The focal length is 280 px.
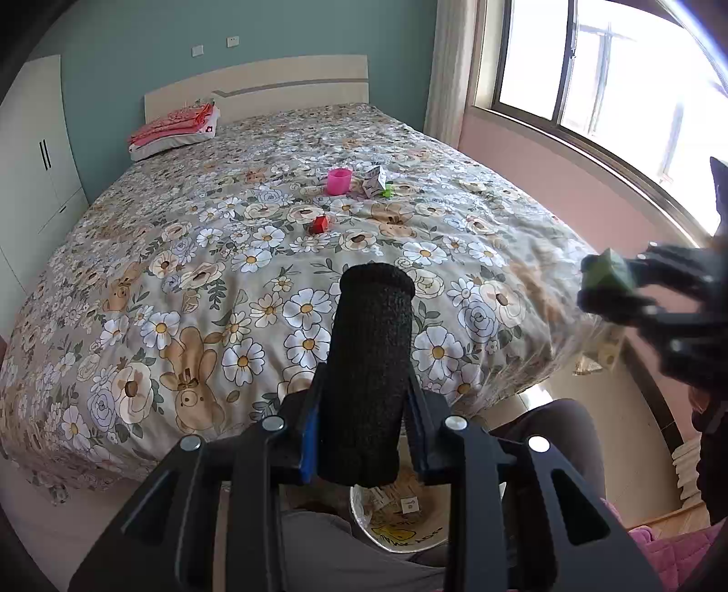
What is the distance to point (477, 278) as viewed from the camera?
460mm

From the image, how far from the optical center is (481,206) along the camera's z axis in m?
0.682

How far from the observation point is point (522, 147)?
4.364ft

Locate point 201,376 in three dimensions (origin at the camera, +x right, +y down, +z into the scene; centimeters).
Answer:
(-22.9, 10.1, 32.7)

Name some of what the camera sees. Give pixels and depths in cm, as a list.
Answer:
- white carton (374,181): 65.0 cm
- black knitted sleeve (371,378): 9.3 cm
- pink cup (339,181): 65.1 cm
- bed (137,255): 50.2 cm

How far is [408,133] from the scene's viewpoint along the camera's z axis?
119.9cm

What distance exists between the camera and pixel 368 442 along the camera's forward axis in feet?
0.274

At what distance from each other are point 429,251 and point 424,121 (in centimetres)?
218.2

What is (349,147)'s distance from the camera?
100.9cm

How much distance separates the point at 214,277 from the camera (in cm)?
45.0

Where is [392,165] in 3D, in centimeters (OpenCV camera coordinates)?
(8.5, -45.9, 85.3)

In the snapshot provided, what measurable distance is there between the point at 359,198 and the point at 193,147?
1.384 m

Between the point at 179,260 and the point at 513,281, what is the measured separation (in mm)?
665

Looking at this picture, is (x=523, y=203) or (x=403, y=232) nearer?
(x=403, y=232)

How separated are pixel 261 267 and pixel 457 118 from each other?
201.3 centimetres

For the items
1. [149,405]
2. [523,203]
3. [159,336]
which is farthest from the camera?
[523,203]

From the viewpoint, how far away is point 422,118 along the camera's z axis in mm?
2061

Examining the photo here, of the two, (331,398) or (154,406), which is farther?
(154,406)
